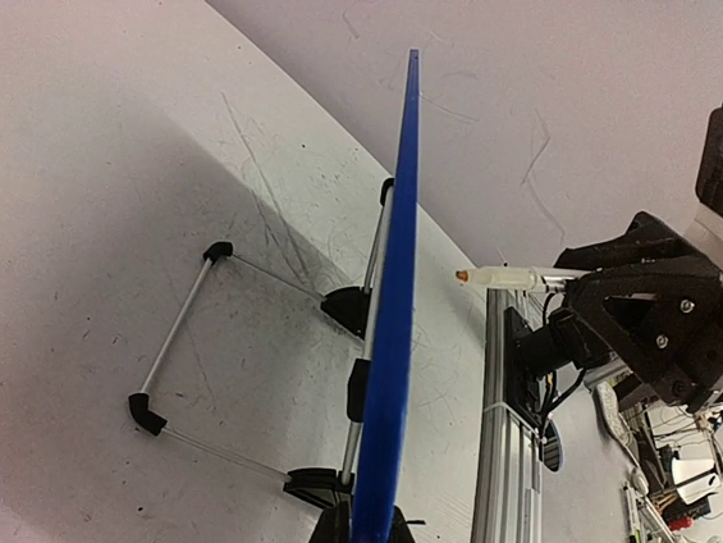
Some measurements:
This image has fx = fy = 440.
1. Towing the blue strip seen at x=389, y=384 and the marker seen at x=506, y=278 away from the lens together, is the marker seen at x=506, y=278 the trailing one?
no
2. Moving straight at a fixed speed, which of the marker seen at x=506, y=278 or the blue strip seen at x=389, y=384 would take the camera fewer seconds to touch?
the blue strip
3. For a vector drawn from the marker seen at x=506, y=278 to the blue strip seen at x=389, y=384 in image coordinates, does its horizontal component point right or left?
left
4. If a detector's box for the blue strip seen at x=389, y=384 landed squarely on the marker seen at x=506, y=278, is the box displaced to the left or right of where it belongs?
right
